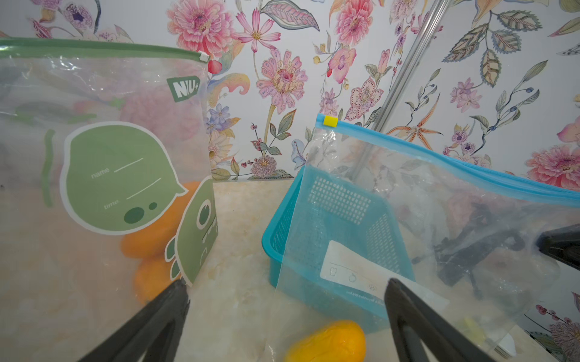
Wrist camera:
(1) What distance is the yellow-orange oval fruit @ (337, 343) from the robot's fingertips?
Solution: Roughly 8.5 inches.
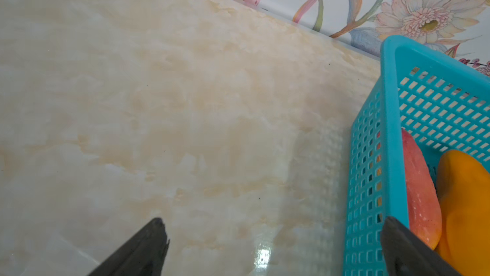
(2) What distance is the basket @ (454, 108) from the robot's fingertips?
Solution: Roughly 10.0 inches.
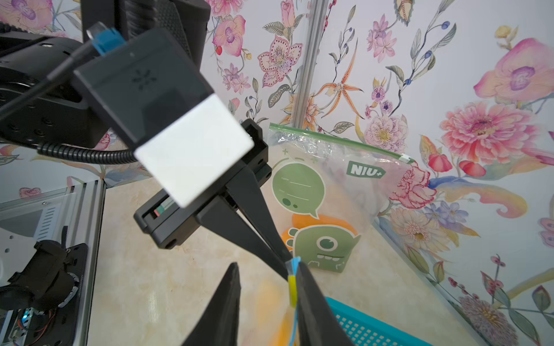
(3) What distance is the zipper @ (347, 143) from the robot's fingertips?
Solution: Roughly 11.8 inches.
